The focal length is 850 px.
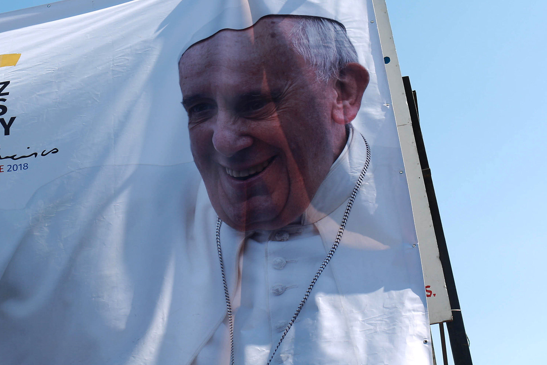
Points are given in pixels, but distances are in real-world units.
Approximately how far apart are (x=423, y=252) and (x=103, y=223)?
1563 mm

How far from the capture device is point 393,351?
3584mm

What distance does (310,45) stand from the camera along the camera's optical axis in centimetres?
445

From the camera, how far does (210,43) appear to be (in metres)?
4.59

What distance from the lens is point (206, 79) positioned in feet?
14.7

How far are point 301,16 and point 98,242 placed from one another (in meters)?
1.61

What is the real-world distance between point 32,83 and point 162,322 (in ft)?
5.45

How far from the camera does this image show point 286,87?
14.3 feet

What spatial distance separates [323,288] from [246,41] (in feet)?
4.87

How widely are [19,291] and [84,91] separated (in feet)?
3.83

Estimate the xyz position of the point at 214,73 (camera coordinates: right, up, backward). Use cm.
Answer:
(-32, 58, -447)

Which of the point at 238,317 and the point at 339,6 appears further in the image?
the point at 339,6

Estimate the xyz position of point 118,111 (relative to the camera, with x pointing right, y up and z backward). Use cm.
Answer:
(-83, 38, -448)

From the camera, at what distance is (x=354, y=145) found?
4150mm

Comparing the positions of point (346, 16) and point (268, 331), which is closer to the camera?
point (268, 331)

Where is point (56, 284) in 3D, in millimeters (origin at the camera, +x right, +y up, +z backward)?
(-1047, -489, -4027)

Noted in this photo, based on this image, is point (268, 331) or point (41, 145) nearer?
point (268, 331)

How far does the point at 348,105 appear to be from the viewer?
4.30m

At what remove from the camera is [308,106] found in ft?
14.1

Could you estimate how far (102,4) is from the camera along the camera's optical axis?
5095 millimetres

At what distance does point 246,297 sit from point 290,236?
1.18 feet
